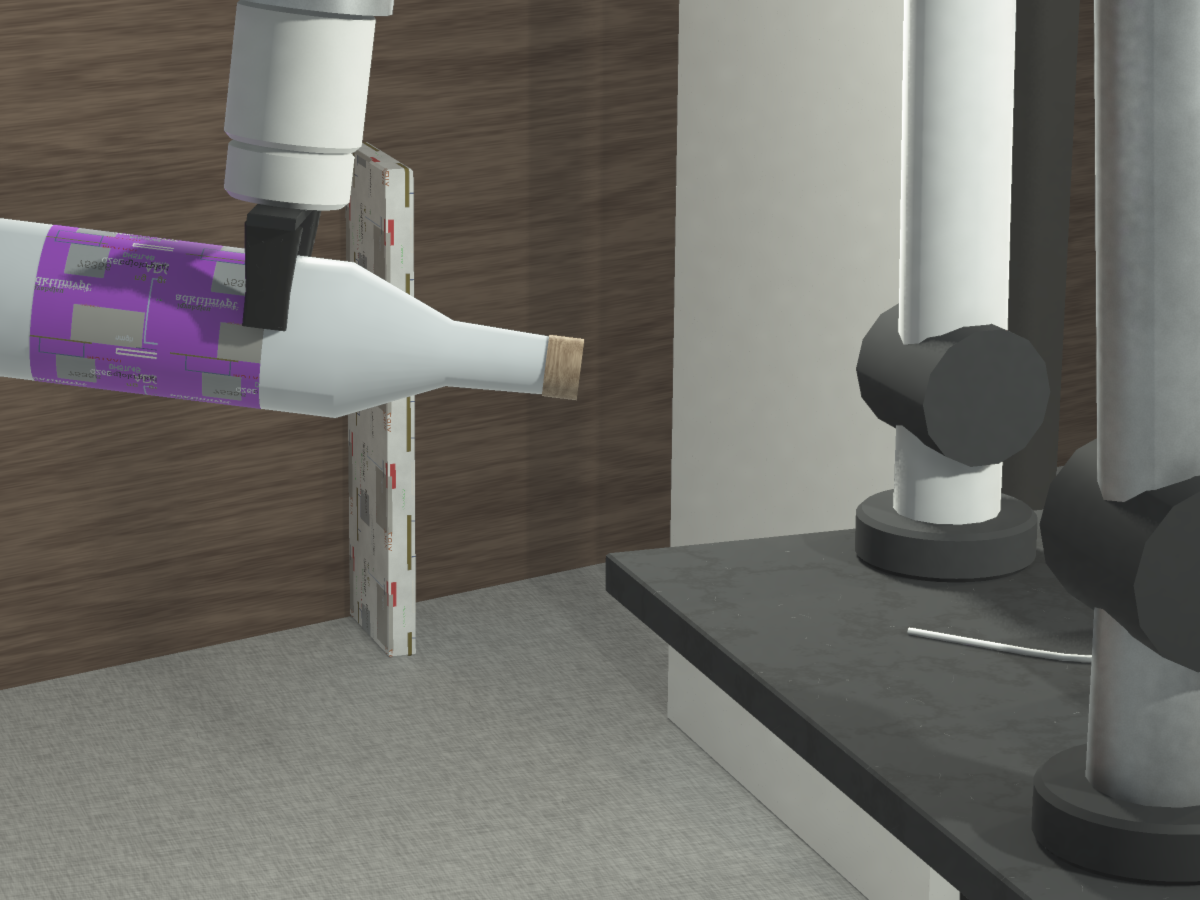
In this photo, of the spot at pixel 804,329 and the bottle at pixel 204,346, the one closer to the camera is the bottle at pixel 204,346.
From where the picture was taken, the spot at pixel 801,762 is about 4.18 meters away.
Measured in 3D, the distance from the spot at pixel 1079,677 to the bottle at pixel 204,346 is 0.75 meters.
The camera is separated from the spot at pixel 963,422 by 2.25 meters.
